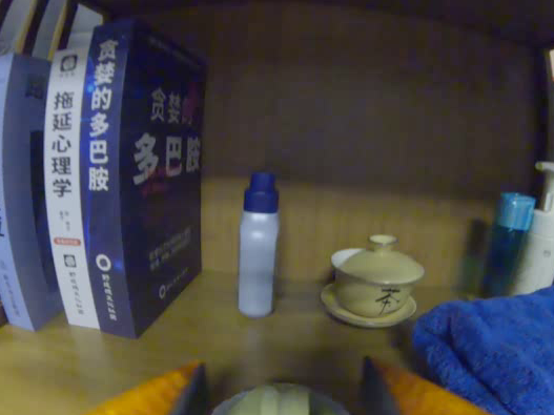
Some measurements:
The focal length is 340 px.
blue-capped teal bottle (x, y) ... <508, 246>
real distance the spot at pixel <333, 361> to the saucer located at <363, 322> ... 2 inches
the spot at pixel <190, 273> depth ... 14 inches
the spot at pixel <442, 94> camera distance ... 13 inches
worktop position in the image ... <29, 373>
